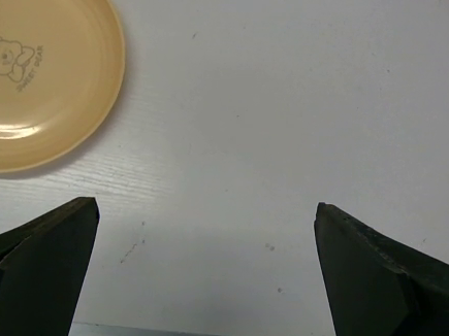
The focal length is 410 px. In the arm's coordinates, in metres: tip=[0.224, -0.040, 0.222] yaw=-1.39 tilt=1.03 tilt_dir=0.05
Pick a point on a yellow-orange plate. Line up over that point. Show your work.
Yellow-orange plate: pixel (7, 47)
Spot straight below the gripper: (161, 215)
Offset right in the image ~ -0.136 m
Offset up in the image ~ 0.142 m
Image right, in the arm's axes = (cos(yaw), sin(yaw)) = (cos(-1.39), sin(-1.39)) = (0.180, -0.984)
Image up, in the arm's axes = (-sin(yaw), cos(yaw)) = (0.984, 0.180)
Move = offset right * image right + offset up * image up = -0.136 * (0.180, -0.984) + 0.142 * (0.984, 0.180) = (0.115, 0.159) m
Goal = tip + move = (0.224, -0.040) + (0.115, 0.159) = (0.339, 0.119) m
Length of the move = sqrt(0.115**2 + 0.159**2) = 0.196 m
Lined up before moving (within 0.02 m)? 0.196 >= 0.02, so no
